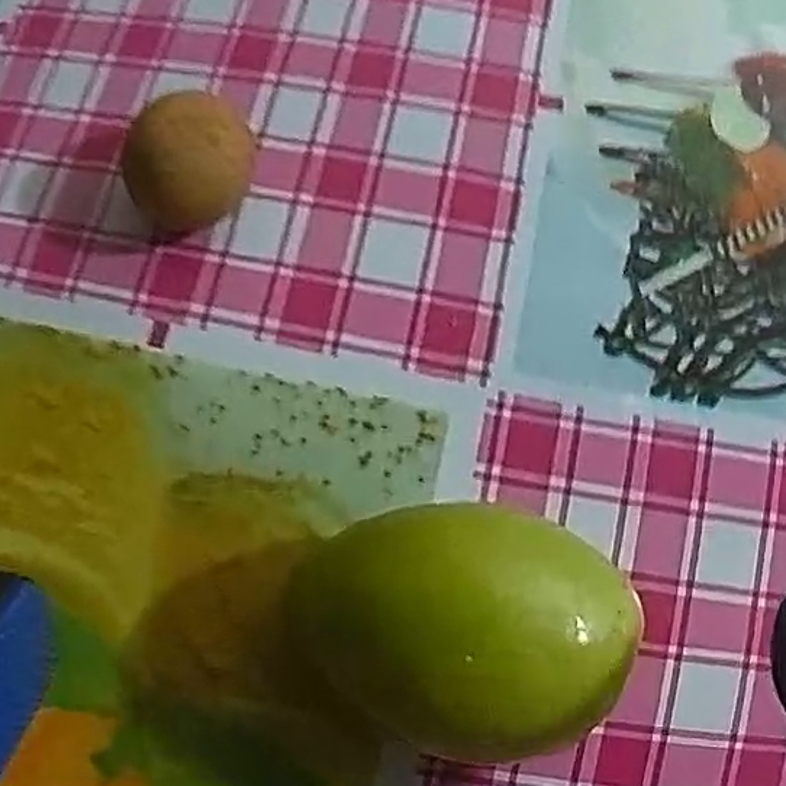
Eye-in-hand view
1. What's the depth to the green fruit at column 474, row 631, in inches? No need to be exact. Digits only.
4
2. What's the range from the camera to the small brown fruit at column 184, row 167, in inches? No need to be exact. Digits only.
6
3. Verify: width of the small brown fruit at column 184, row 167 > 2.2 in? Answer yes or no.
No
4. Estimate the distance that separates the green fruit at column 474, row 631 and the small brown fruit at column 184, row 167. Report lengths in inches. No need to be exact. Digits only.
4
